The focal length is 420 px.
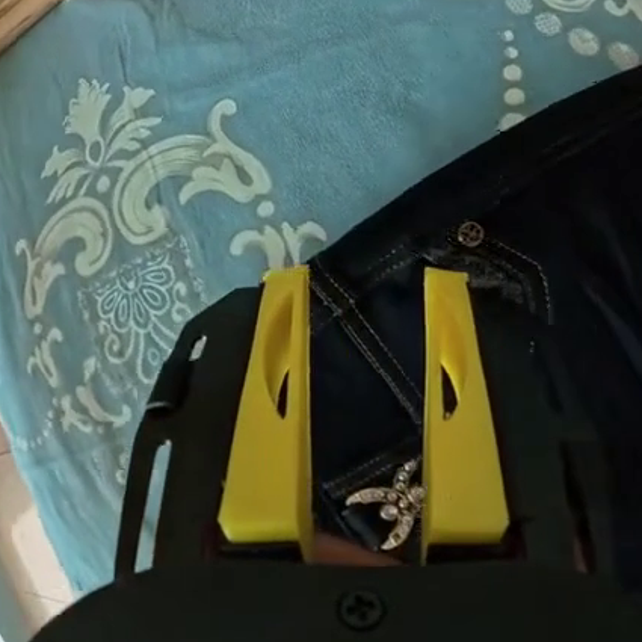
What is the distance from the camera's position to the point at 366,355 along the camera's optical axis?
0.19m

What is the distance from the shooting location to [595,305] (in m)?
0.16

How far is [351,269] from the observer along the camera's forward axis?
0.616 feet

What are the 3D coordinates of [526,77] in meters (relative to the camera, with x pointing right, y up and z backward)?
(0.102, 0.122, -0.176)

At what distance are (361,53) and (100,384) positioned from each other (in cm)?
26.7

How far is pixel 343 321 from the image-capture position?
191 millimetres

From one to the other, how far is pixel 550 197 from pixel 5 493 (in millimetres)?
1818

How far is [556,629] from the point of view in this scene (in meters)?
0.04

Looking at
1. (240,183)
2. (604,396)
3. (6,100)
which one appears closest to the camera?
(604,396)

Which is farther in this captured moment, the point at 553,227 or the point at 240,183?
the point at 240,183

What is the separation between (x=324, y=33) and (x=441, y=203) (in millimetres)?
130

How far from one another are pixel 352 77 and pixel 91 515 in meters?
0.35

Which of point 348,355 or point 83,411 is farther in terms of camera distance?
point 83,411

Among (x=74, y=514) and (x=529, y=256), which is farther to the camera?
(x=74, y=514)

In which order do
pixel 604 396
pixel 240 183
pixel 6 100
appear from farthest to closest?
pixel 6 100, pixel 240 183, pixel 604 396

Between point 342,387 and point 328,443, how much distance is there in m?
0.03

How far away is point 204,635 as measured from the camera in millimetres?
48

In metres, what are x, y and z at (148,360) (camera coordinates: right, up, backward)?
(-0.109, -0.026, -0.259)

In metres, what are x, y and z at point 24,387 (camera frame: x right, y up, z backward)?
(-0.243, -0.058, -0.303)

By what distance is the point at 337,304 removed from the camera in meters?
0.19

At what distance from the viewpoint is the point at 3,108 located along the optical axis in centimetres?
31.8

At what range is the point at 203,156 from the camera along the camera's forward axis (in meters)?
0.24

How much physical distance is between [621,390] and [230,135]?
0.803 feet
